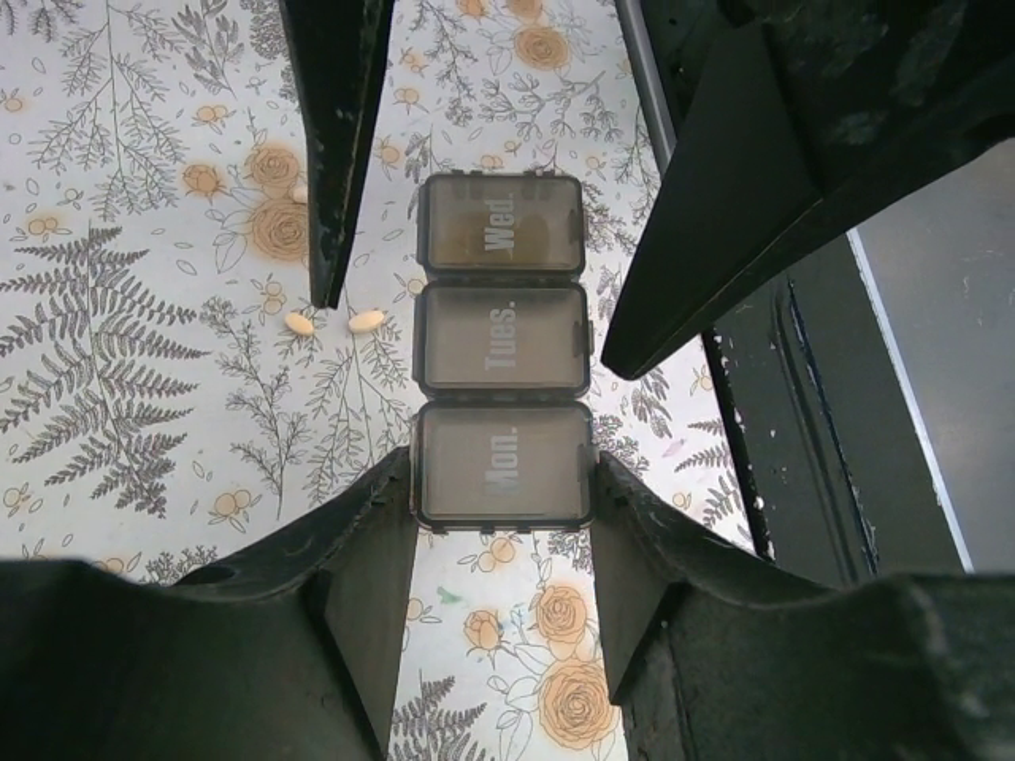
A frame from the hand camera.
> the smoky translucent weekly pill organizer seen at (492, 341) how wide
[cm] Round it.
3cm
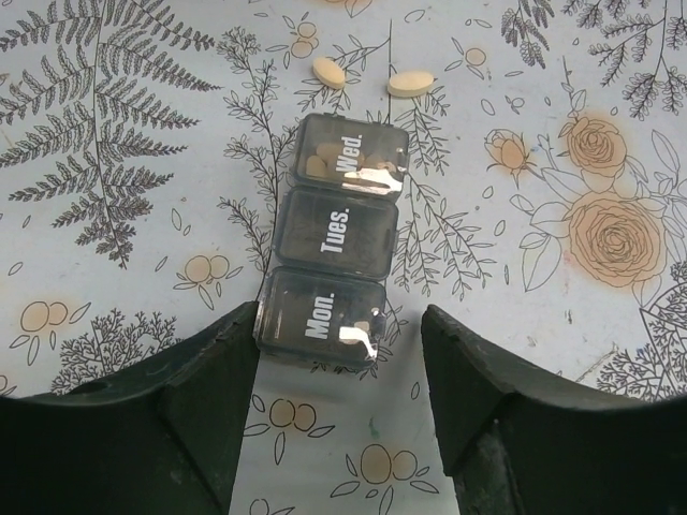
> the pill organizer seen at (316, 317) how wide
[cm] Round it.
3cm
